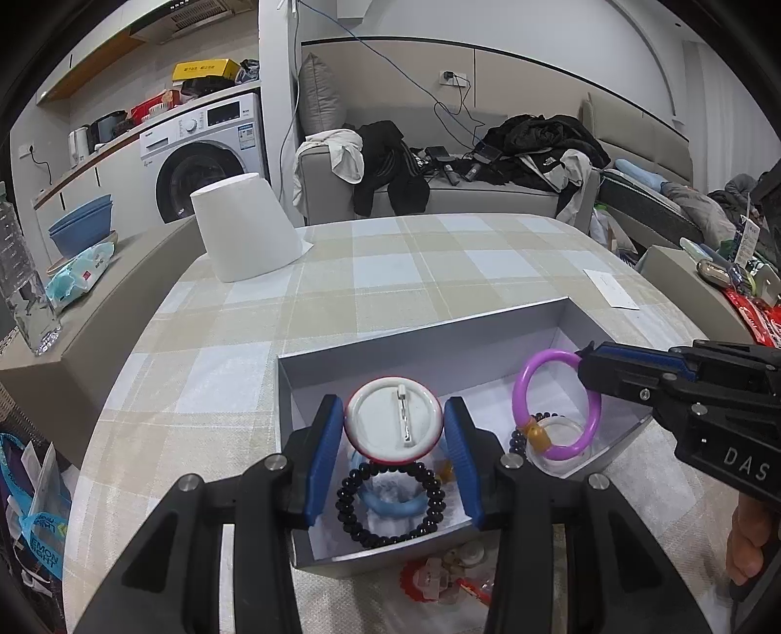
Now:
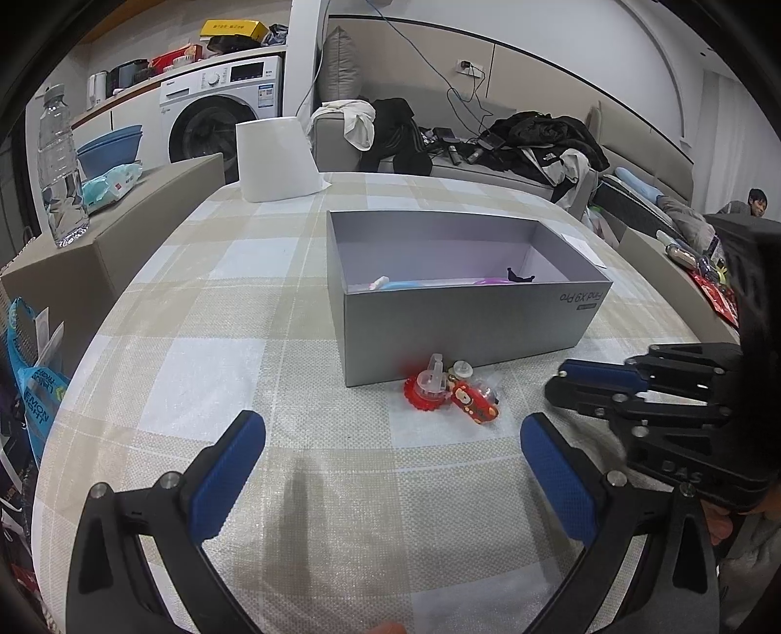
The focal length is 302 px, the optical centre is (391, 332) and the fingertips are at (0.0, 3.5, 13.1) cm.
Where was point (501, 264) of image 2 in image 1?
[524, 356]
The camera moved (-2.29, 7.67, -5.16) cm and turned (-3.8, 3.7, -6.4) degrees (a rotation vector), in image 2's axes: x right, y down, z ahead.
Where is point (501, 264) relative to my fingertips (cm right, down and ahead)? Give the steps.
In image 1: (524, 356)
Lens distortion: too large to triangulate
Depth by eye ~ 25.3 cm
Right of the camera ~ 9.9 cm
Down from the camera ~ -6.1 cm
From the fingertips = (right, down, depth) - fingertips = (9.9, -6.1, 25.3) - (0.0, 3.5, 13.1) = (9.9, -9.6, 12.2) cm
Is that point where the fingertips would close? no
